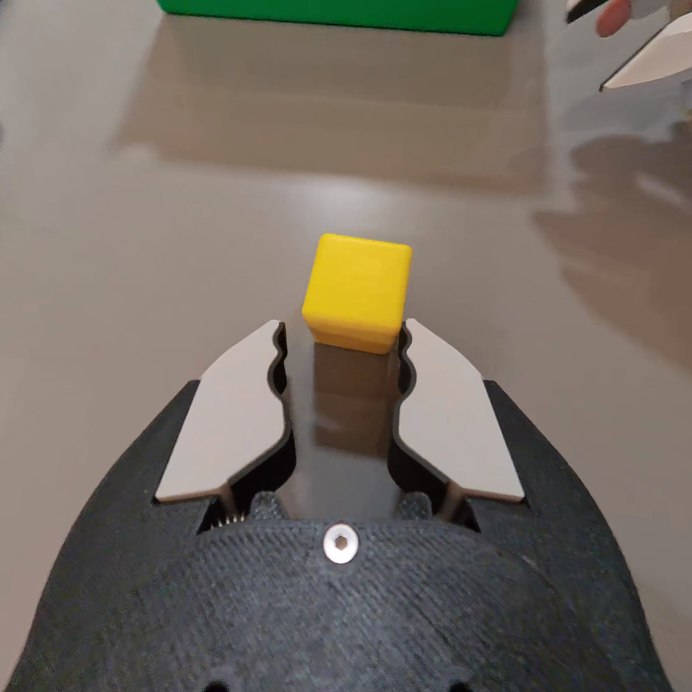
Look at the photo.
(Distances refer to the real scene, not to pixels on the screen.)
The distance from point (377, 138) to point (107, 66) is 0.214 m.
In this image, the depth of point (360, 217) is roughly 0.179 m.
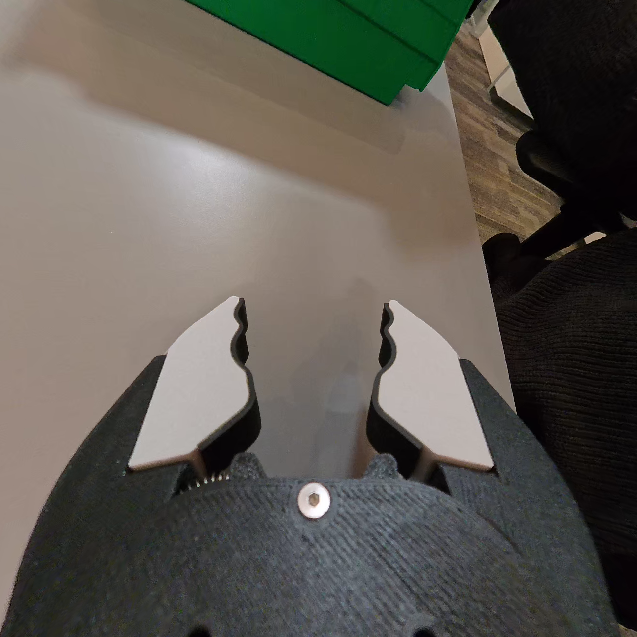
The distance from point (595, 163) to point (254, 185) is 0.323 m.
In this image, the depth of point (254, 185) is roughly 0.183 m.
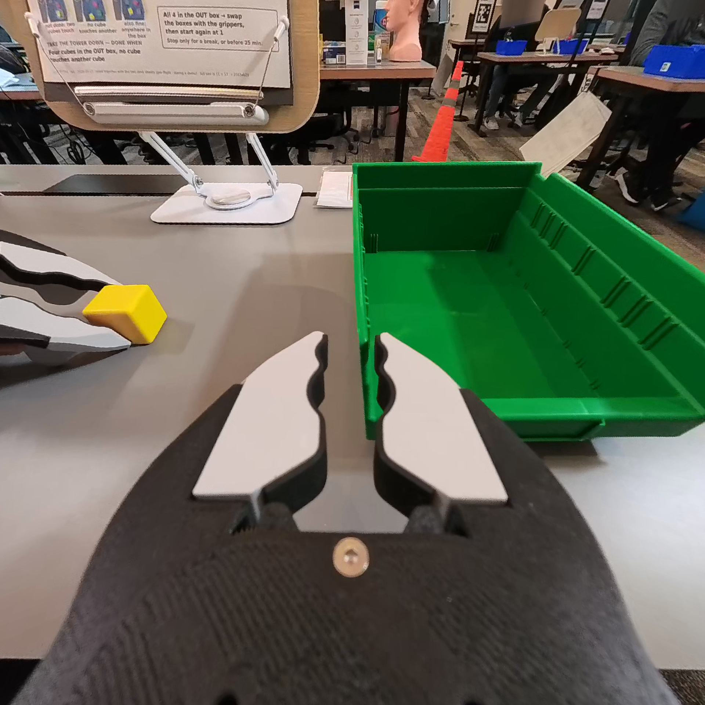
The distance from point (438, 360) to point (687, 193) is 3.563 m.
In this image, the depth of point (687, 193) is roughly 2.357 m.
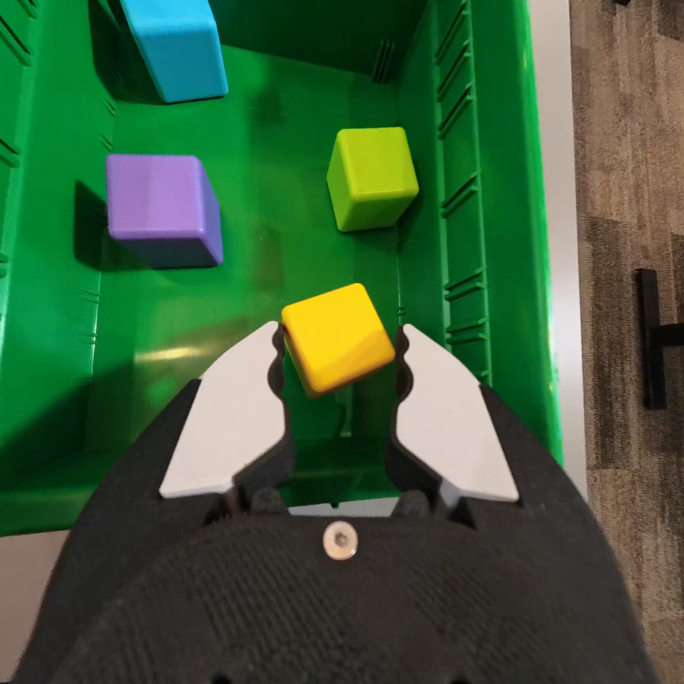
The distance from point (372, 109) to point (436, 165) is 0.094 m.
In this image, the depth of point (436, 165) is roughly 0.161 m.
